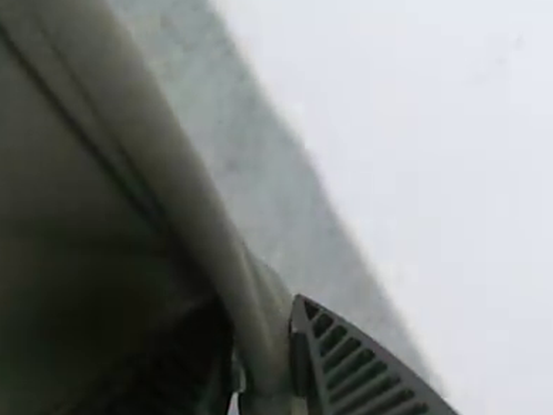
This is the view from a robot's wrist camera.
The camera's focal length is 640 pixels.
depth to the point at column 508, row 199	14.8 inches
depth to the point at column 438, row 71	13.8 inches
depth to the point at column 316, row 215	15.5 inches
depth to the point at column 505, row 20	12.5 inches
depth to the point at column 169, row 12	12.9 inches
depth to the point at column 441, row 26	13.2 inches
